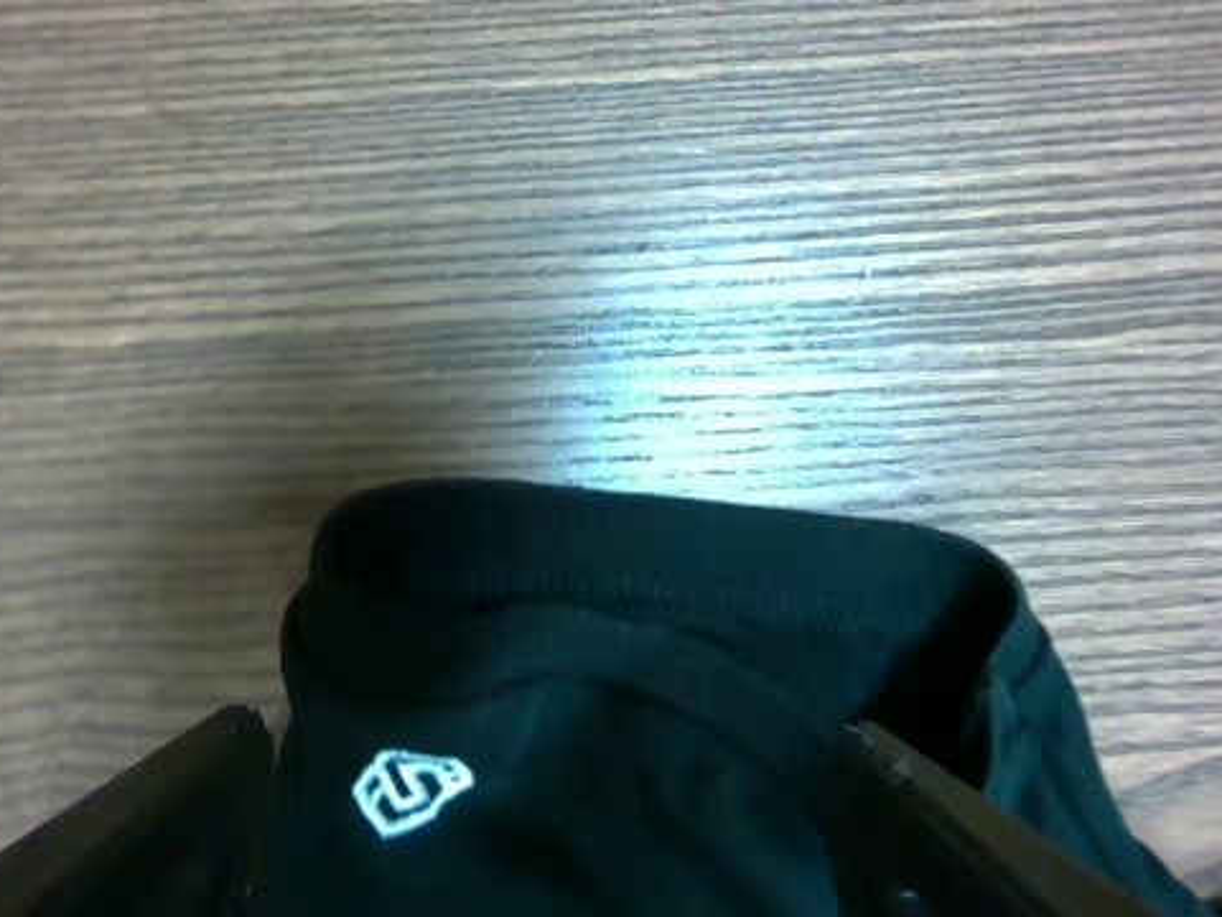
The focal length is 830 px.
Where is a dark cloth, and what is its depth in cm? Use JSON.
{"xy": [622, 648], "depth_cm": 14.4}
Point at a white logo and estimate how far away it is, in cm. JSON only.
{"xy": [408, 785], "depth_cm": 13.6}
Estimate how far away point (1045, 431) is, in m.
0.16
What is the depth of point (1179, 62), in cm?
15.8
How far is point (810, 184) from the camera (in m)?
0.15
